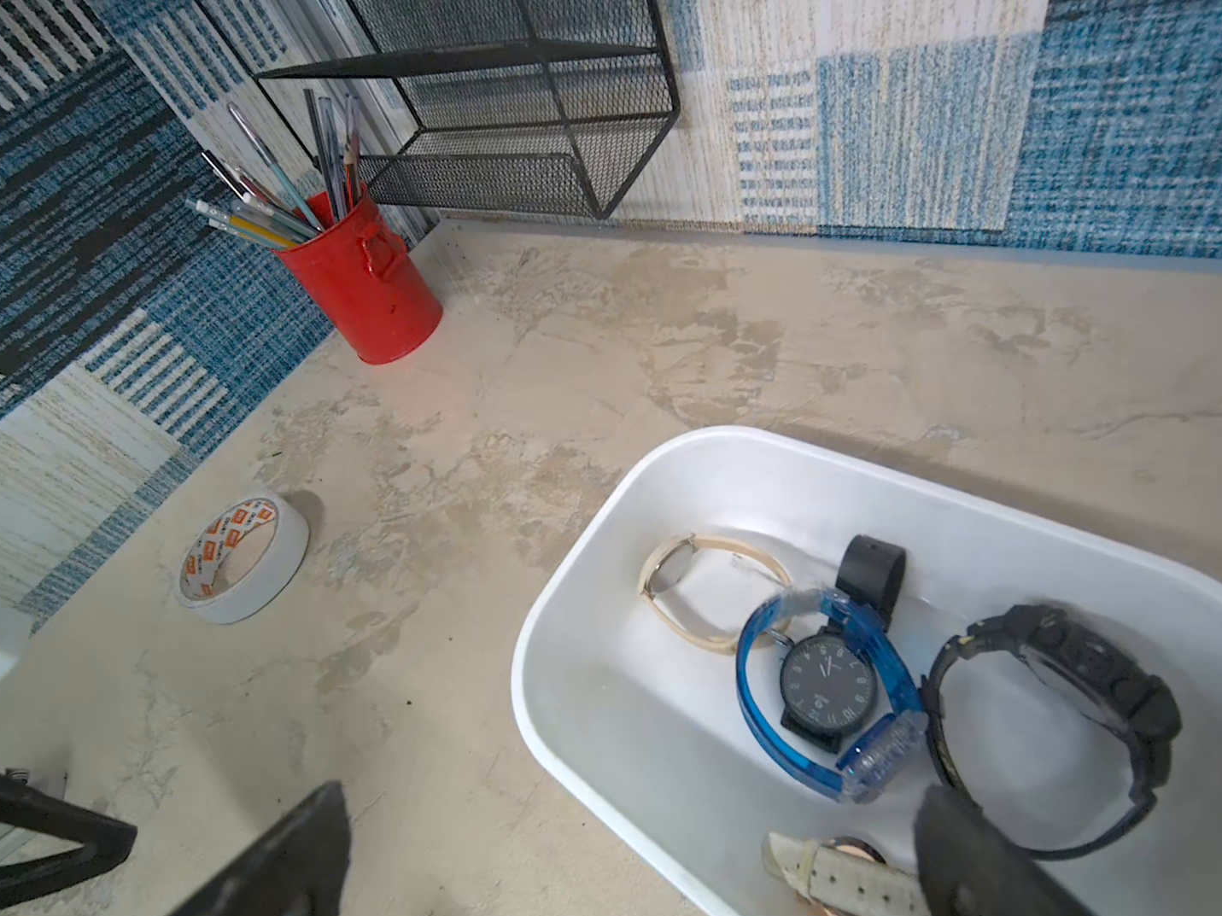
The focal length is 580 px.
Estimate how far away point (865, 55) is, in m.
0.376
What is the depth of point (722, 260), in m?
0.471
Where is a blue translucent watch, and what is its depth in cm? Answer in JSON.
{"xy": [891, 742], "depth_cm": 21.2}
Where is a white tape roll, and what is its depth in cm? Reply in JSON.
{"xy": [253, 574], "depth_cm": 39.6}
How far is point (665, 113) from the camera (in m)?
0.452
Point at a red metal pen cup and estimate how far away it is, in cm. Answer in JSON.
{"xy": [355, 272], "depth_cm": 48.1}
